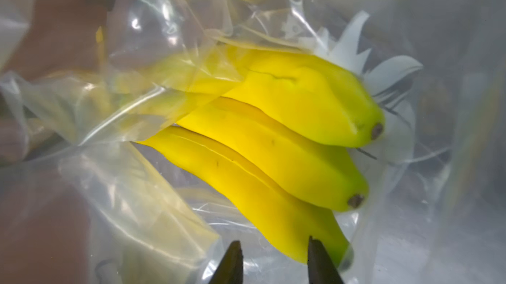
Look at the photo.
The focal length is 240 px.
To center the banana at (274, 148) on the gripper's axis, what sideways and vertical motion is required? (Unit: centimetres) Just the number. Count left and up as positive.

0, 2

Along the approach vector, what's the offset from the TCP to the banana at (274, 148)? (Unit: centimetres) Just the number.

4

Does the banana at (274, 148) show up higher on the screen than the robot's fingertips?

yes

